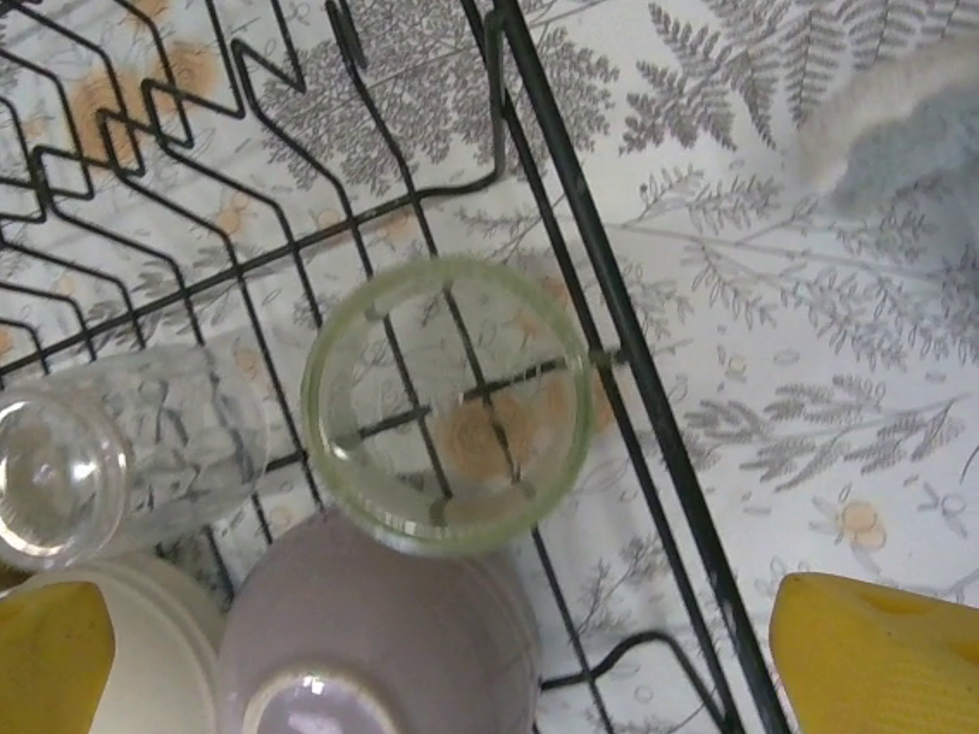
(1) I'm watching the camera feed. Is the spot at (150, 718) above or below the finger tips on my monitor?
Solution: below
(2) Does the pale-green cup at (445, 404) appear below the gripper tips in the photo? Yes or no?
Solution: no
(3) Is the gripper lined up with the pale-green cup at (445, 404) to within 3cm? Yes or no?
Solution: no
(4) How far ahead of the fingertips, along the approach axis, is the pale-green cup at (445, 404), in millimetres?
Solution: 168mm
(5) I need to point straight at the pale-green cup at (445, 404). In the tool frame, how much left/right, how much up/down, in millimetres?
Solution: right by 5mm, then down by 61mm
